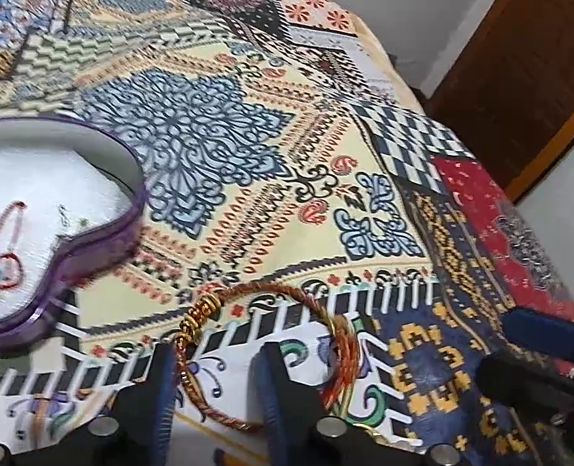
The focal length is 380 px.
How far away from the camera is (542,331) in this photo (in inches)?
5.65

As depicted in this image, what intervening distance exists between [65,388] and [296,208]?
0.13 m

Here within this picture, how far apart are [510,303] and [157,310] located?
21.8 centimetres

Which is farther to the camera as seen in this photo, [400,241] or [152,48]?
[152,48]

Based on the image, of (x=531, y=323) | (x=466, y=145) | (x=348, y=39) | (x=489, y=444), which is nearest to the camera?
(x=489, y=444)

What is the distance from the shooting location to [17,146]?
0.14 meters

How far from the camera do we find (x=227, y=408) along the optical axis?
0.11m

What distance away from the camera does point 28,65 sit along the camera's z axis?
0.26 metres

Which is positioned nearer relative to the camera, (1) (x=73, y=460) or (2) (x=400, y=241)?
(1) (x=73, y=460)

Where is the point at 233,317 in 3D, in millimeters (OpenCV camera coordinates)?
(-19, 31, 135)

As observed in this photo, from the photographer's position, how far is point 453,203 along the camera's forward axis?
10.65 inches

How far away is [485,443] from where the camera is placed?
127 millimetres

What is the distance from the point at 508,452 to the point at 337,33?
0.60m

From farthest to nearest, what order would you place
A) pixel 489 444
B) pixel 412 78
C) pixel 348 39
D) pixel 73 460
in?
pixel 412 78 → pixel 348 39 → pixel 489 444 → pixel 73 460

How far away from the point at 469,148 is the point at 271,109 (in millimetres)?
1920

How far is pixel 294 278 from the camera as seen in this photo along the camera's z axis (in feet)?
0.48

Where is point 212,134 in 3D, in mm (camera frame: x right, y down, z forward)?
(-40, -56, 204)

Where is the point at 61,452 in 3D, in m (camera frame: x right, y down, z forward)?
(-0.044, 0.044, 0.057)

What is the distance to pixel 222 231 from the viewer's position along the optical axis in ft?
0.56

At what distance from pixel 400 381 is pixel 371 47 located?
58.9cm

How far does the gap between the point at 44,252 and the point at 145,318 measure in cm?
4.8

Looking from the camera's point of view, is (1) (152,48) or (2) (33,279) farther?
(1) (152,48)

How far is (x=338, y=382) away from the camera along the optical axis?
0.12m
